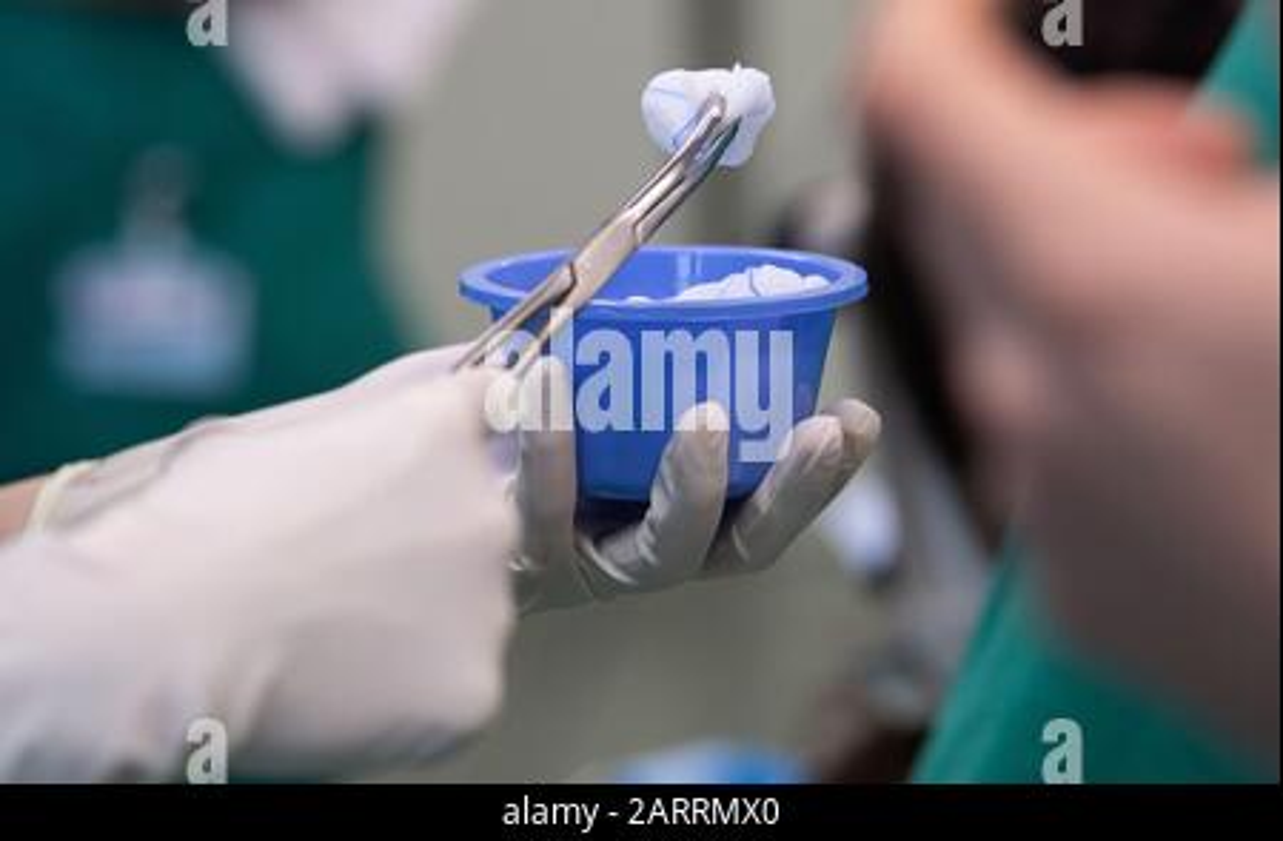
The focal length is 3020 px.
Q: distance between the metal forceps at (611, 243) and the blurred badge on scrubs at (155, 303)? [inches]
38.3 inches

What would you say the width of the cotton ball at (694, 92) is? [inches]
1.2 inches

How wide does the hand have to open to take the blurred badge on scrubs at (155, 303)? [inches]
4.0 inches

